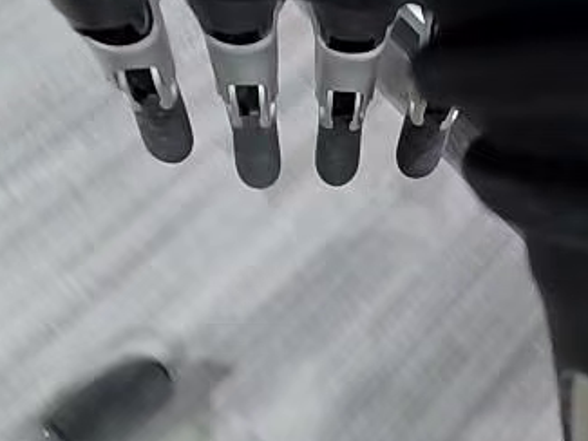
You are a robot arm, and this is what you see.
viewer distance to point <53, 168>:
588 millimeters
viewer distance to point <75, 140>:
598 millimeters
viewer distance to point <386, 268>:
620 millimeters
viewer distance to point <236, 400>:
552 millimeters
